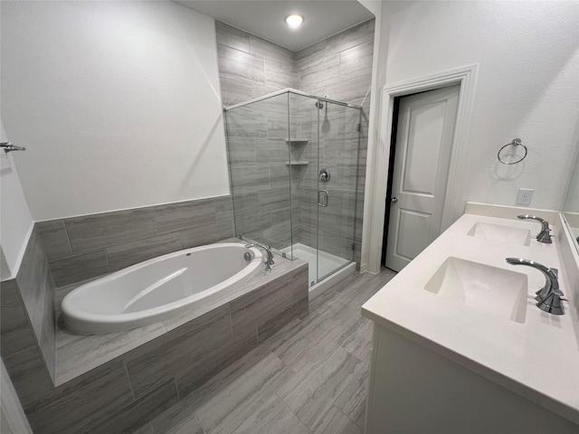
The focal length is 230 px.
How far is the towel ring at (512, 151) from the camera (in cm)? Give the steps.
Endpoints: (498, 162), (525, 145)
True size ≈ 22.3 cm
Size in pixels = √((525 - 498)² + (162 - 145)²) = 32 px
Distance = focal length · true size / size in pixels = 230 · 22.3 / 32 = 160.3 cm
